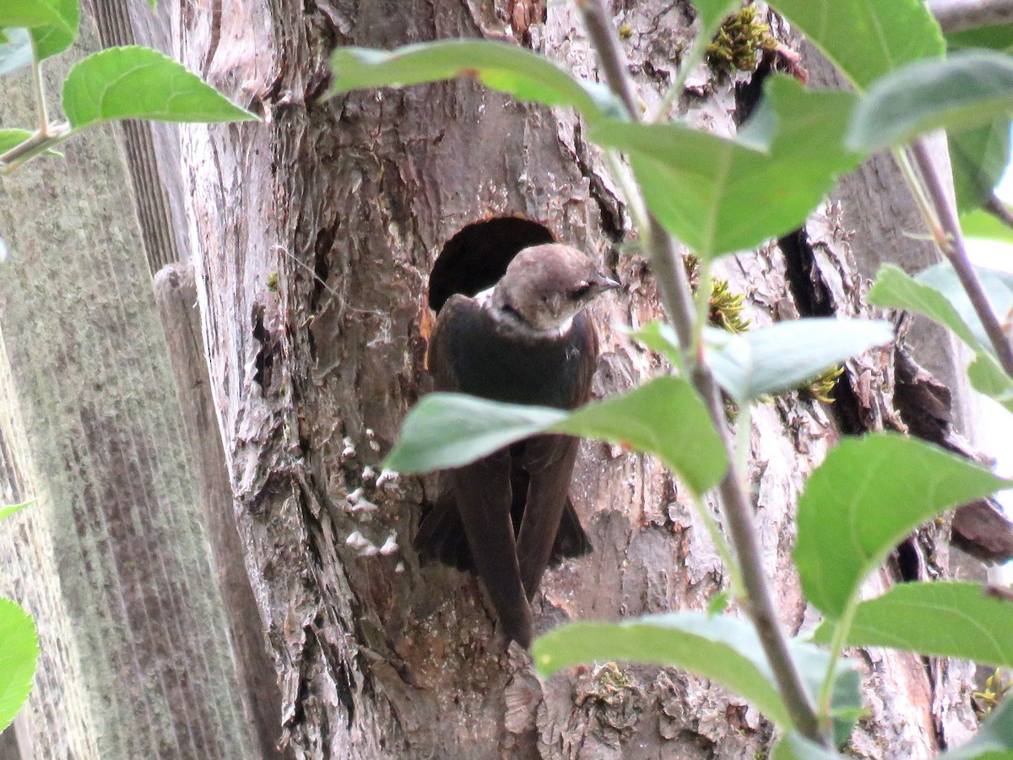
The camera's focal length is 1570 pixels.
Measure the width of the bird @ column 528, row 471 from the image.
Approximately 4.7 cm.
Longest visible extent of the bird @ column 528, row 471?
Approximately 12.3 cm.
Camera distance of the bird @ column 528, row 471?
Approximately 47.8 cm.
